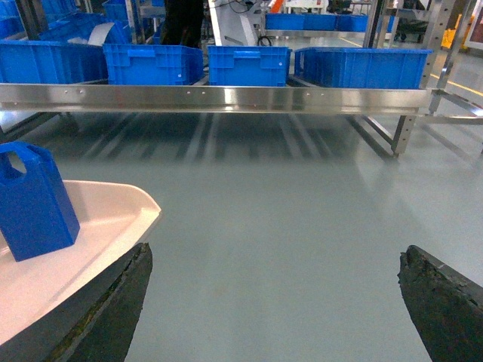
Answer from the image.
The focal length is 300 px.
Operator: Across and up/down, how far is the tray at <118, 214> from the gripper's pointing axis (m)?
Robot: 0.138 metres left; 0.103 metres down
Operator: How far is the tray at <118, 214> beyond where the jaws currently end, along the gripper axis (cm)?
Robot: approx. 16.6 centimetres
